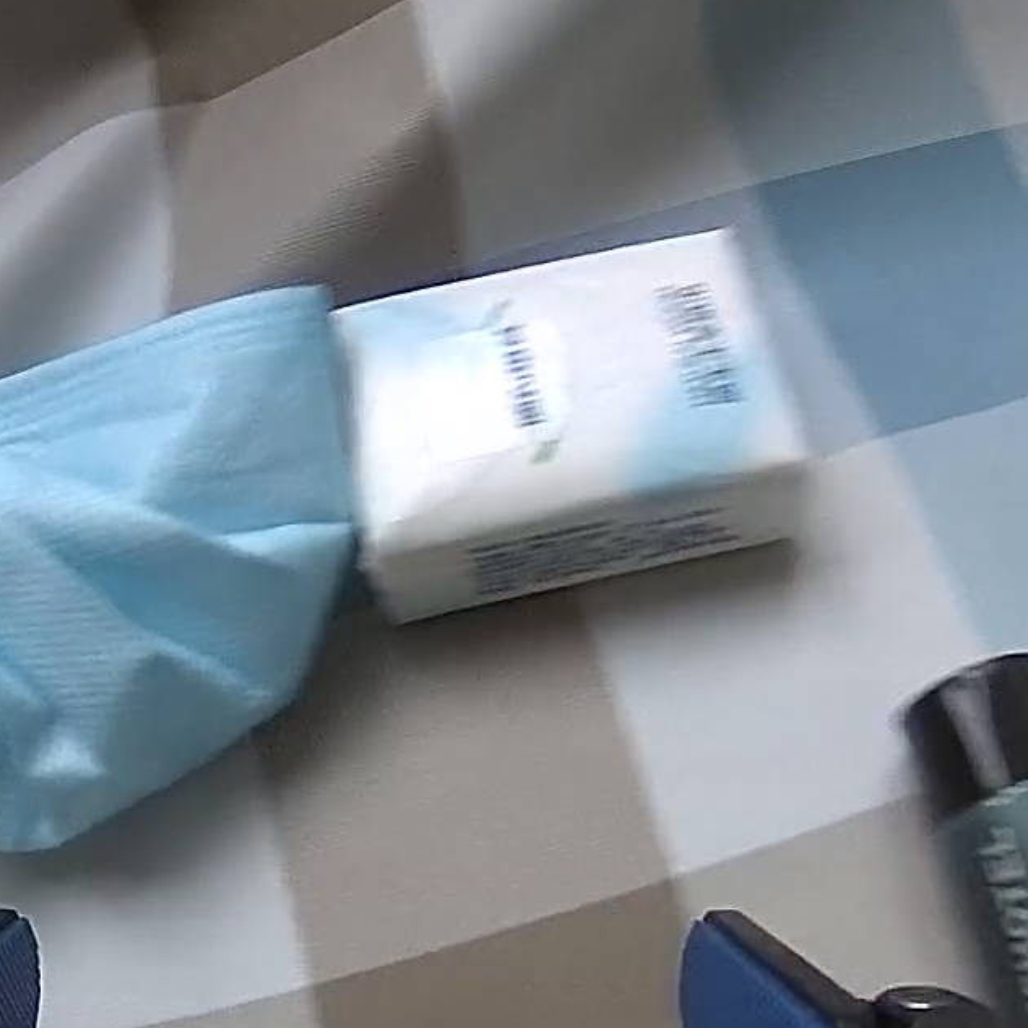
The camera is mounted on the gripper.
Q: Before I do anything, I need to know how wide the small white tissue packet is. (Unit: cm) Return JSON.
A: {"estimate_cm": 7.1}
